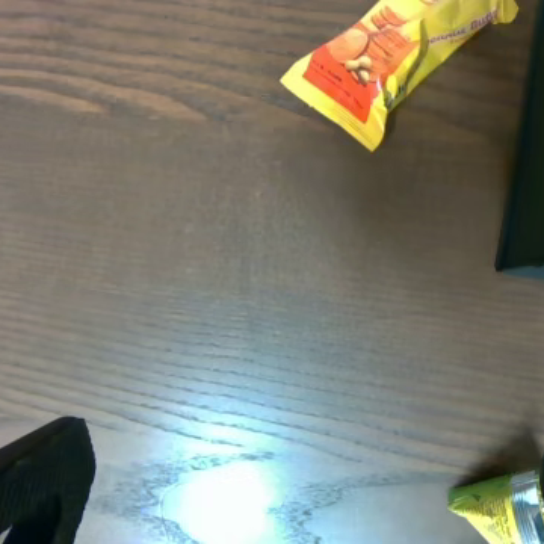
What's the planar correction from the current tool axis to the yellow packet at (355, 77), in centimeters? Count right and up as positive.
2.2, 5.2

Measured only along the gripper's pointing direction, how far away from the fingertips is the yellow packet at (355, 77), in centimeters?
19.8

